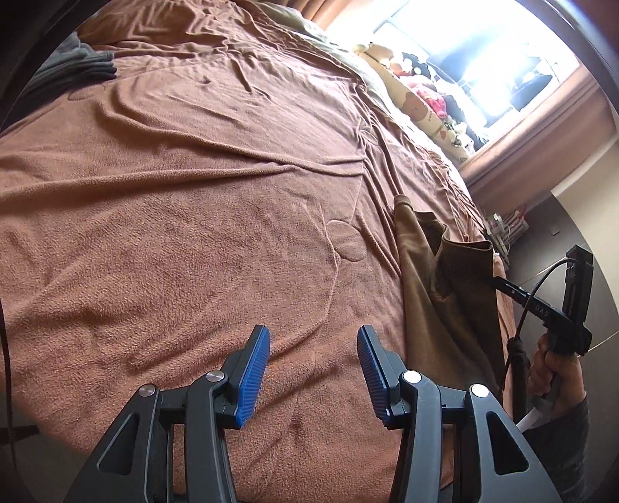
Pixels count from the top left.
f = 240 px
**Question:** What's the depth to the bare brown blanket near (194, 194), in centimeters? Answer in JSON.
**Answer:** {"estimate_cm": 16.5}

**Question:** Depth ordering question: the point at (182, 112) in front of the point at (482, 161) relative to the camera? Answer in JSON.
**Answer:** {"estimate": true}

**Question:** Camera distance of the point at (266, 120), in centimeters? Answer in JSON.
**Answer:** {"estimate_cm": 28.5}

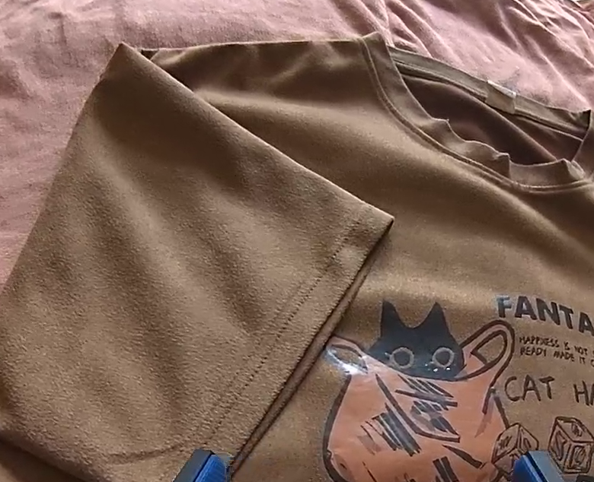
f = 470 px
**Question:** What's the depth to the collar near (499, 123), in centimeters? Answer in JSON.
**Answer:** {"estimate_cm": 29.4}

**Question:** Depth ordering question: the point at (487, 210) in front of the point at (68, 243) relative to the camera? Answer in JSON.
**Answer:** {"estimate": false}

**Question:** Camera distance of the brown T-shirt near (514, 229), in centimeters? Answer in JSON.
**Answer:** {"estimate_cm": 25.7}

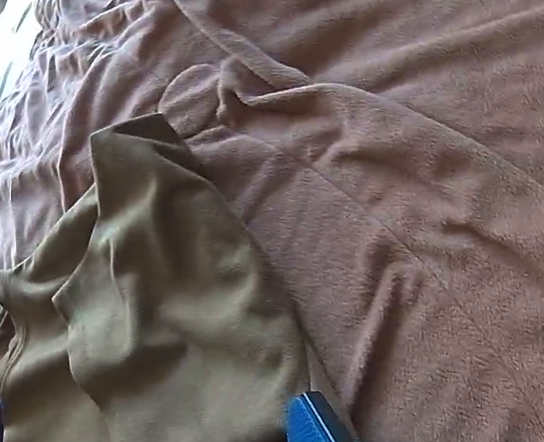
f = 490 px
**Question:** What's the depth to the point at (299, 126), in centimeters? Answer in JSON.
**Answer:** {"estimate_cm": 26.9}

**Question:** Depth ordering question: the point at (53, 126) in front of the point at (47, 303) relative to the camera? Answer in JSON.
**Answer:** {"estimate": false}

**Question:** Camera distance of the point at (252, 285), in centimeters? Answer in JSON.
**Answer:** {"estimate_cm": 24.3}

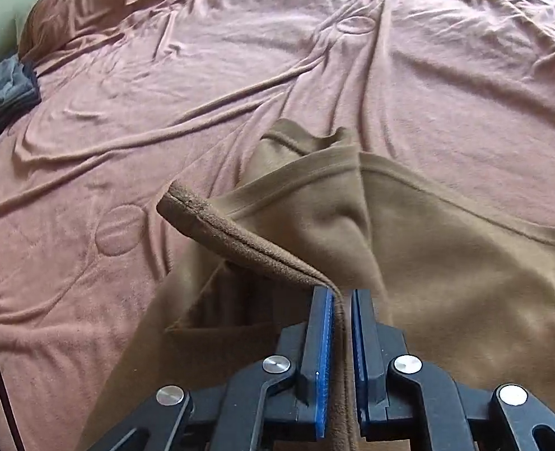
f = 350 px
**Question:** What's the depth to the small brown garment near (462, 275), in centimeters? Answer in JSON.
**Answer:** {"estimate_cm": 18.3}

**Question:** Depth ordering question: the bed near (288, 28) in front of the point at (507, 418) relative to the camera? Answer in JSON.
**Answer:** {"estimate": false}

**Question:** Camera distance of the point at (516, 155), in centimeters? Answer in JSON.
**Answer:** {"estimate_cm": 25.4}

